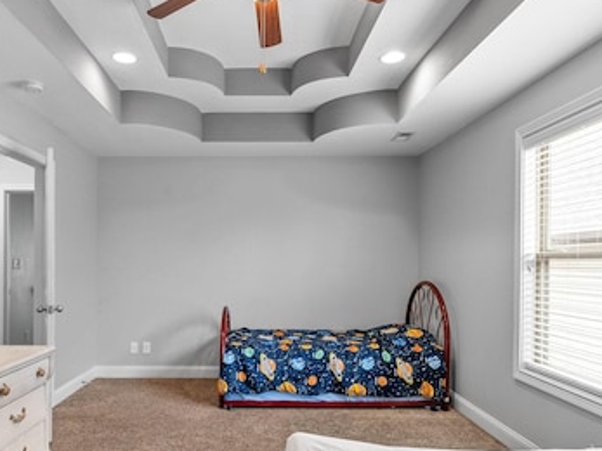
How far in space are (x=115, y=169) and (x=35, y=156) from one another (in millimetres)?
1426

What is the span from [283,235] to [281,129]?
111cm

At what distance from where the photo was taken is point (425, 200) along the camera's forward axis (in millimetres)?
4804

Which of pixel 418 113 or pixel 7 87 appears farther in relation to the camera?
pixel 418 113

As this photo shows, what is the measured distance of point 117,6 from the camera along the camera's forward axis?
242cm

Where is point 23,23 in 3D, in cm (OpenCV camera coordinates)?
(-133, -95, 213)

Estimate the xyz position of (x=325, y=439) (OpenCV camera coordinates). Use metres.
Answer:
(0.07, 0.71, 1.47)

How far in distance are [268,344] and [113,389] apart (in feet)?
5.20

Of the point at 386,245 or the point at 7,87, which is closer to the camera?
the point at 7,87

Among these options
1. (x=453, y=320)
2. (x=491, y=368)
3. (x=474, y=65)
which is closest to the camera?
(x=474, y=65)

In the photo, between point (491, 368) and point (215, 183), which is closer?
point (491, 368)

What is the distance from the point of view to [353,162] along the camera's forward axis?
498cm

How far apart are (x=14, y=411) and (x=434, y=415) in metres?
3.02

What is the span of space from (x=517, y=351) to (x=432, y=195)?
1.91 meters

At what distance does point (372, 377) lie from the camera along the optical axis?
3799mm

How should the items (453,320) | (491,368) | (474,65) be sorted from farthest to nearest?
(453,320) → (491,368) → (474,65)

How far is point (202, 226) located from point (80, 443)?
8.08ft

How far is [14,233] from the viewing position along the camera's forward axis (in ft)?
17.3

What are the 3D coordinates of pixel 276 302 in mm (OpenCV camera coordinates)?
(-281, 832, 4789)

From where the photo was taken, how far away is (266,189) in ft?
16.0

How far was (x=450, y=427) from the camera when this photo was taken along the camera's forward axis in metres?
3.43

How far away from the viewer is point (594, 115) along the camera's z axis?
2541 mm

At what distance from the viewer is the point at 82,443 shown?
111 inches
